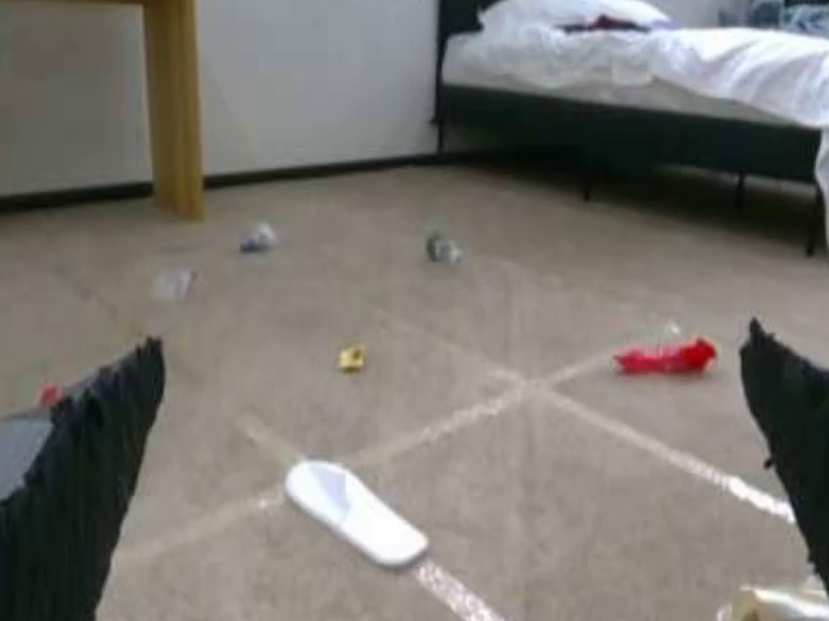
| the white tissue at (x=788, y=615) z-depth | 83.8 centimetres. |
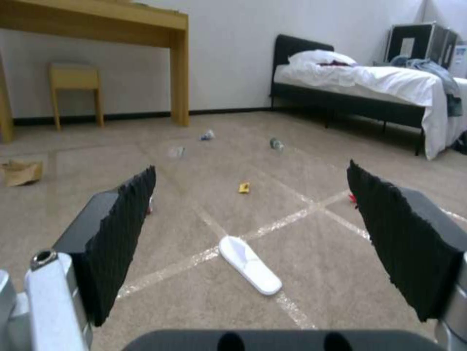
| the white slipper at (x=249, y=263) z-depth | 81.8 centimetres. |
